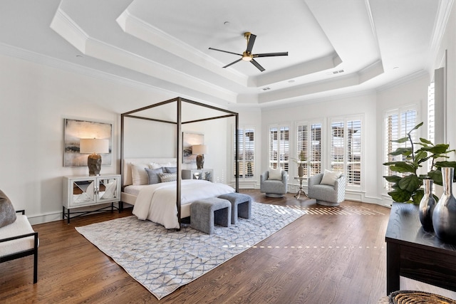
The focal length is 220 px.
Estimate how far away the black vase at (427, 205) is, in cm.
148.5
